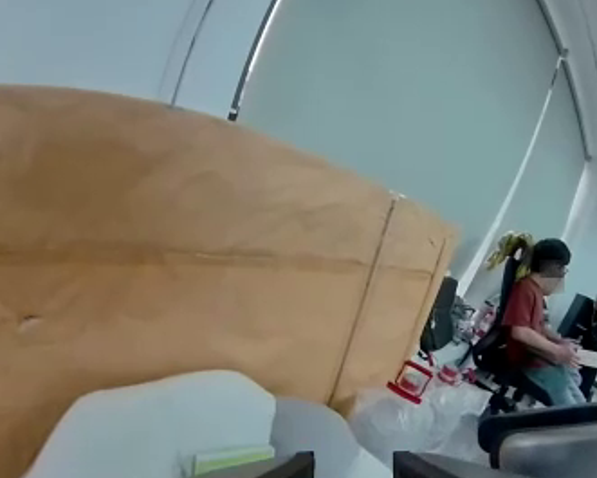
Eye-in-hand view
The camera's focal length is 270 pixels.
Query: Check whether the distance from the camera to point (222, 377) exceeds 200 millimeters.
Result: Yes
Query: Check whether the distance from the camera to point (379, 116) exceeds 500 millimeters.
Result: Yes
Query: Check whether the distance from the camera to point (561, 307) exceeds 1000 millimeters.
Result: Yes
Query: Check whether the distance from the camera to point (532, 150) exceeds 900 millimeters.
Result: Yes
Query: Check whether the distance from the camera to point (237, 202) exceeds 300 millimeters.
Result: Yes
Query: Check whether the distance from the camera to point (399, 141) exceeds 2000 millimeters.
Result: No
